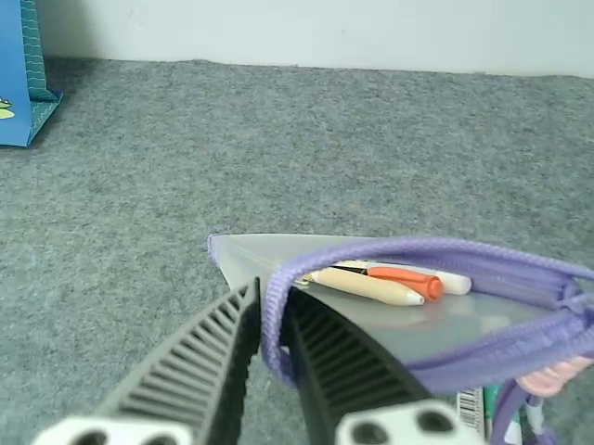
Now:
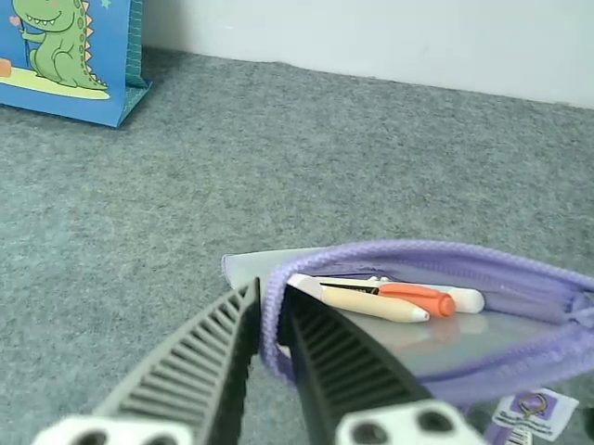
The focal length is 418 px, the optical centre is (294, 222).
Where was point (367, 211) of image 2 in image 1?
[303, 201]
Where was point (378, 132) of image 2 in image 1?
[306, 120]
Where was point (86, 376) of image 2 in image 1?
[20, 419]
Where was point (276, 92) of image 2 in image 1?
[197, 90]
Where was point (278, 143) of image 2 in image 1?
[206, 142]
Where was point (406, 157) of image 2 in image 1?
[336, 141]
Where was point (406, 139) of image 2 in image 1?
[335, 124]
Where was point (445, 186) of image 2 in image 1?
[377, 166]
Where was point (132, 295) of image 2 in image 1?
[62, 324]
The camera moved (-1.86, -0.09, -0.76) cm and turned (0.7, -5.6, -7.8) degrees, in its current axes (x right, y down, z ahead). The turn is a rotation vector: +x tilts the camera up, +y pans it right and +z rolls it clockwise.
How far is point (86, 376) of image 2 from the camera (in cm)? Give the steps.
In image 1: (20, 419)
Lens distortion: small
With the camera's turn undone = (20, 419) rotated by (-0.7, 5.6, 7.8) degrees = (51, 379)
Parallax in x = 51 - 86 = -35 px
Pixels from centre = 51 - 294 = -243 px
Depth = (focal length * move right - pixels from centre * move ahead) / parallax = (418 * (-1.86) - (-243) * (-0.76)) / (-35) = (-777.48 - 184.68) / (-35) = -962.16 / (-35) = 27.5 cm
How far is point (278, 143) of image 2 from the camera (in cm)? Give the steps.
In image 1: (206, 142)
Lens distortion: small
With the camera's turn undone = (206, 142) rotated by (-0.7, 5.6, 7.8) degrees = (259, 140)
Parallax in x = 259 - 278 = -19 px
Pixels from centre = 259 - 294 = -35 px
Depth = (focal length * move right - pixels from centre * move ahead) / parallax = (418 * (-1.86) - (-35) * (-0.76)) / (-19) = (-777.48 - 26.6) / (-19) = -804.08 / (-19) = 42.3 cm
